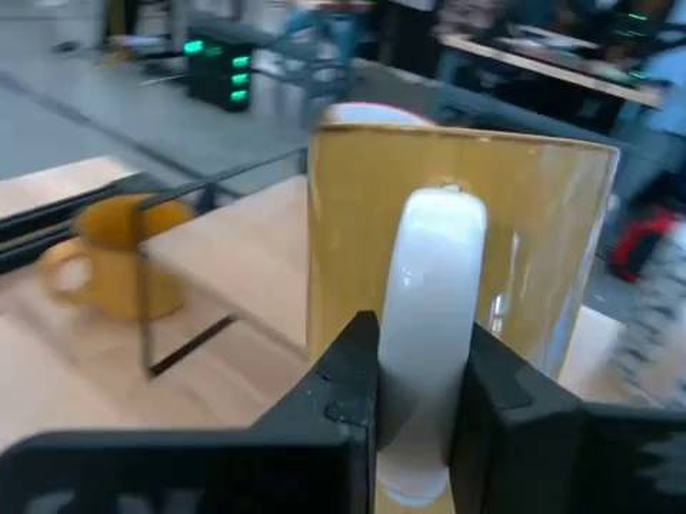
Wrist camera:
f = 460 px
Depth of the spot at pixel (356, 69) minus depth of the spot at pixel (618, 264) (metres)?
1.79 metres.

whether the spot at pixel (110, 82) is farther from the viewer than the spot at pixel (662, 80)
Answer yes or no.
Yes.

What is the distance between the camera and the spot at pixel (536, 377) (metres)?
0.07 metres.

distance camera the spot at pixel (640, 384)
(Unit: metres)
0.29 metres.

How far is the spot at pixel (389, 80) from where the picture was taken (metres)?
4.46 metres.

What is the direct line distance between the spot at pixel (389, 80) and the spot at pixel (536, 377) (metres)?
4.73 metres.

